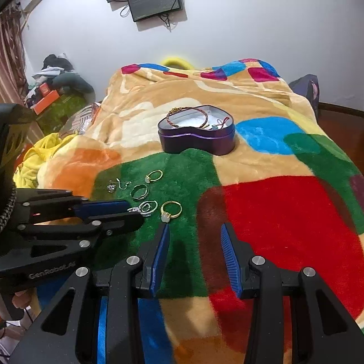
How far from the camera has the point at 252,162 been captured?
17.9 centimetres

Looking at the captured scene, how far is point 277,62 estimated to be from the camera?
3.343ft

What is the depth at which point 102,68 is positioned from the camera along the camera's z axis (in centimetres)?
129.3

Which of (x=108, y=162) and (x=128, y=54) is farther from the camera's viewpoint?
(x=128, y=54)

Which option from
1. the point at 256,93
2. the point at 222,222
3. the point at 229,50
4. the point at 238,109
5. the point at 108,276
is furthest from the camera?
the point at 229,50

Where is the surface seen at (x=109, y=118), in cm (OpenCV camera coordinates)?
(-17.1, -14.7, 36.0)

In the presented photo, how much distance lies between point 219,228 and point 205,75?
749 mm

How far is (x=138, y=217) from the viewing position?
0.492 ft

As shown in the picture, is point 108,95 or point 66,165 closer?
point 66,165

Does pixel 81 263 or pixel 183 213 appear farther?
pixel 183 213

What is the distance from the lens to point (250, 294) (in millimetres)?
61

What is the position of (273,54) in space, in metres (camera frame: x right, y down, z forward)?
(0.714, -1.045, 0.974)

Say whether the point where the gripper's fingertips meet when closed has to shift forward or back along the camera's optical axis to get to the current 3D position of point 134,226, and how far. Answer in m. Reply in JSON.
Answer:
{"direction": "forward", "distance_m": 0.020}

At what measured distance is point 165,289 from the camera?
0.108m

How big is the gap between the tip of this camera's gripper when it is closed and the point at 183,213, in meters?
0.032

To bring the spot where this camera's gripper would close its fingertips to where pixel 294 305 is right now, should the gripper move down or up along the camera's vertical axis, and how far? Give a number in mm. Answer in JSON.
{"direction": "down", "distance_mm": 19}

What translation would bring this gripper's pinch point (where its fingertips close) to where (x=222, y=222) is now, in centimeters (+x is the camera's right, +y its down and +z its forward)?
(2.5, -0.5, 1.2)

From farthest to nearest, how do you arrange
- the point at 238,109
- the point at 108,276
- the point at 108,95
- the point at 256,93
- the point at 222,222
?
the point at 108,95, the point at 256,93, the point at 238,109, the point at 222,222, the point at 108,276

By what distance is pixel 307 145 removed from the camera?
0.186 m

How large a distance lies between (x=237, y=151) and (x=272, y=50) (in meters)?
1.422

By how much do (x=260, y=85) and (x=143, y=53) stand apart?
118.3 centimetres

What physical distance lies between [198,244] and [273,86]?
63.0 cm

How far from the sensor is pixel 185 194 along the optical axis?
0.172 m

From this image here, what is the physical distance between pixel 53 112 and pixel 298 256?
185.1 cm

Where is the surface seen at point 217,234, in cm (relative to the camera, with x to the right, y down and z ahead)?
(2.9, 4.3, 13.4)

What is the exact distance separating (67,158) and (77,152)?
2.3cm

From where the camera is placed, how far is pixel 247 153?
196mm
